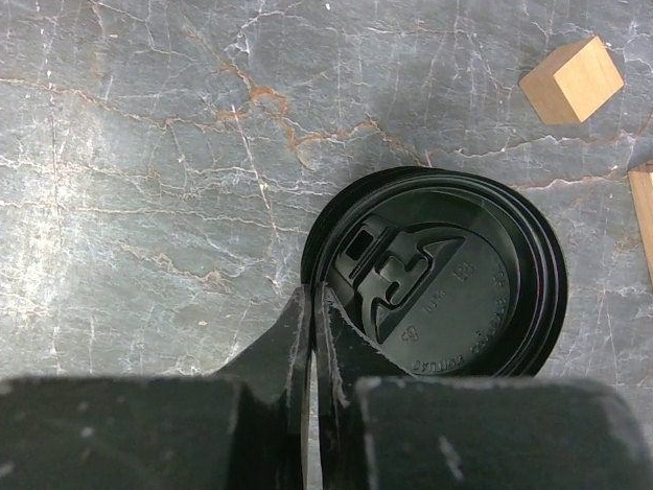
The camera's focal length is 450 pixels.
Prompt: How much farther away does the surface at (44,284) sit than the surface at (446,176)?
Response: 0.034 m

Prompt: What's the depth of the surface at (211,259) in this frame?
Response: 0.201 m

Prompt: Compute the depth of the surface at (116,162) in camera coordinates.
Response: 0.185 m

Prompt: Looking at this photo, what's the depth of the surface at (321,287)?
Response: 0.141 m

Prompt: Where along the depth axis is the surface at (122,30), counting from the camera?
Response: 0.176 m

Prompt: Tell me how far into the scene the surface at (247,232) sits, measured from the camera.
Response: 0.202 m

